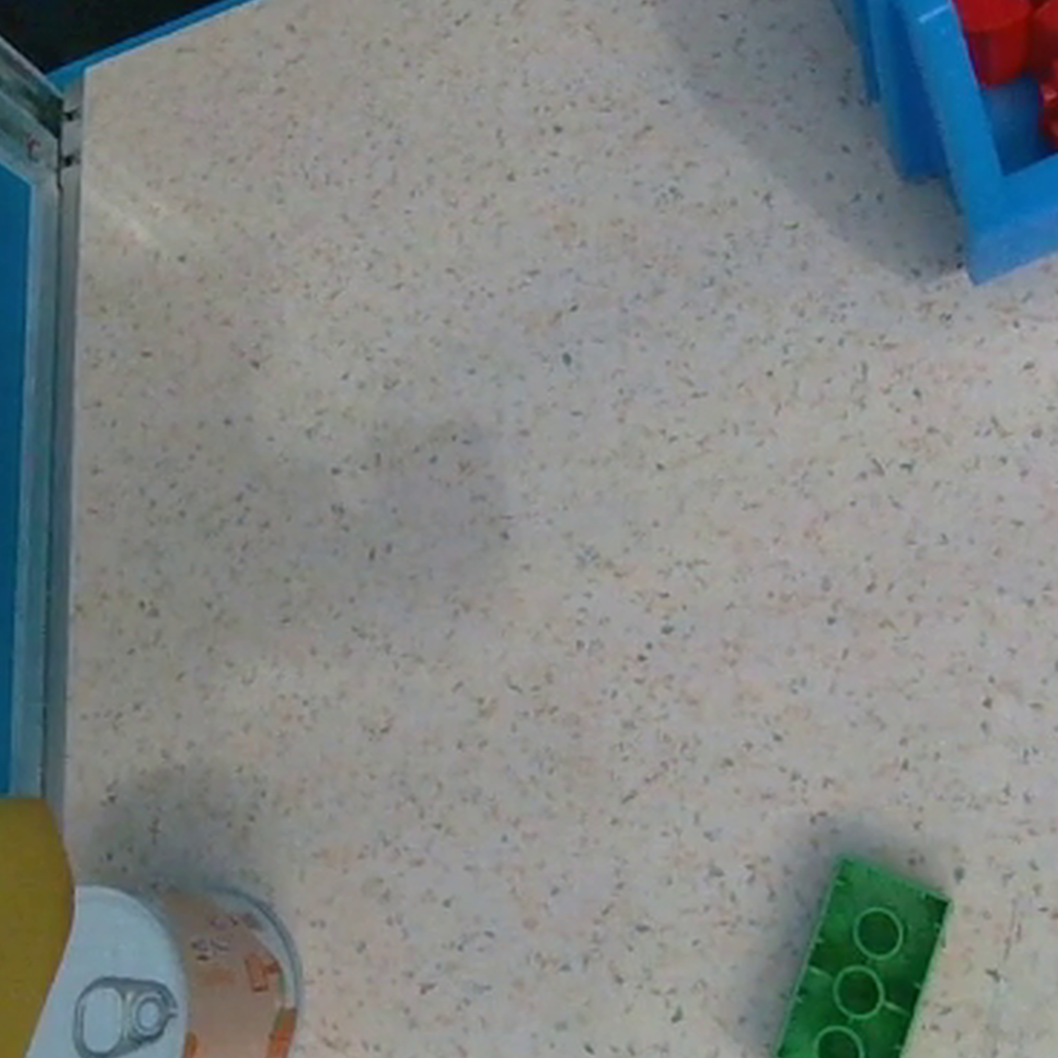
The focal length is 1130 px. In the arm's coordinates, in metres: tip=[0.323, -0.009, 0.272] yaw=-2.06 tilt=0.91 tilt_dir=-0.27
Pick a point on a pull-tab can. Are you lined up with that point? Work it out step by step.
Pull-tab can: pixel (168, 1030)
Going straight down, the gripper lands at: (858, 918)
Error right in the image ≈ -0.187 m
Error up in the image ≈ -0.032 m
Image right, in the arm's axes = (cos(yaw), sin(yaw)) = (cos(-2.06), sin(-2.06)) = (-0.470, -0.883)
Image up, in the arm's axes = (-sin(yaw), cos(yaw)) = (0.883, -0.470)
Move = error right · image right + error up · image up = -0.187 · (-0.470, -0.883) + (-0.032) · (0.883, -0.470) = (0.060, 0.180) m
Target = tip + move = (0.323, -0.009) + (0.060, 0.180) = (0.383, 0.171) m
Length of the move = √(0.060² + 0.180²) = 0.190 m
Lined up (within 0.02 m)? 0.190 ≥ 0.02, so no
